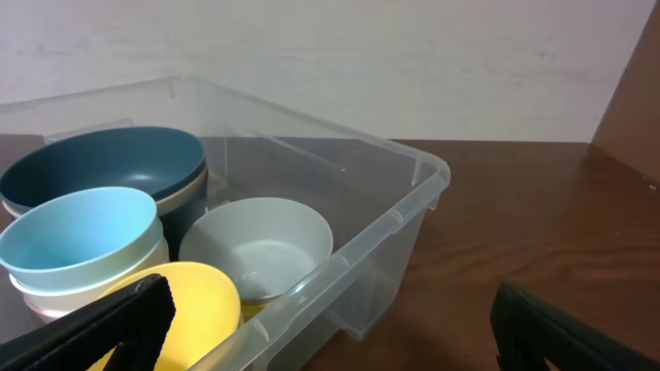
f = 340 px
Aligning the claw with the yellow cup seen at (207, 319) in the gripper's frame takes 59 mm to the left and 58 mm down.
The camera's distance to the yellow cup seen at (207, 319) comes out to 165 mm.
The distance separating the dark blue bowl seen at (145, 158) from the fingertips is 359 mm.
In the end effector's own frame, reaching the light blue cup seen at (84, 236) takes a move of 154 mm to the left, 46 mm down and 104 mm forward.
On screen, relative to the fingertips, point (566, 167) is higher.
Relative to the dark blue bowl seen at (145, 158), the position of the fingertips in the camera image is lower.
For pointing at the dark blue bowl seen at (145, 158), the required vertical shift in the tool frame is down.
